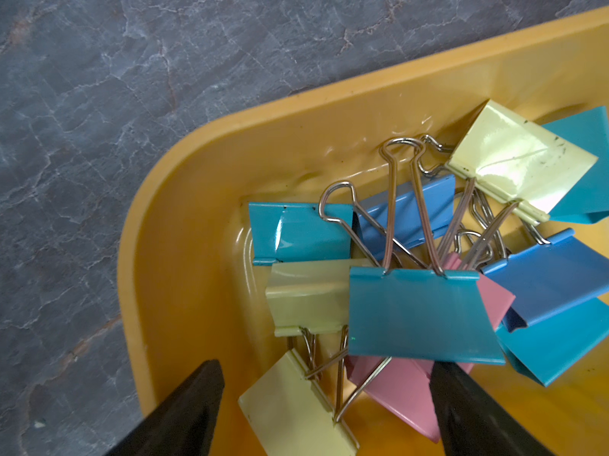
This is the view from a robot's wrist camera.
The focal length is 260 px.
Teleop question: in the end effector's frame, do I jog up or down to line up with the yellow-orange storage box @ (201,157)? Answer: The gripper should go up.
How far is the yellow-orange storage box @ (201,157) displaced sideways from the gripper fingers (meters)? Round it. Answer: Should be 0.04 meters to the left.
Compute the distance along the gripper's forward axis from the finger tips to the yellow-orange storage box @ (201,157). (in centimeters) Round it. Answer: 3 centimeters along the approach axis.
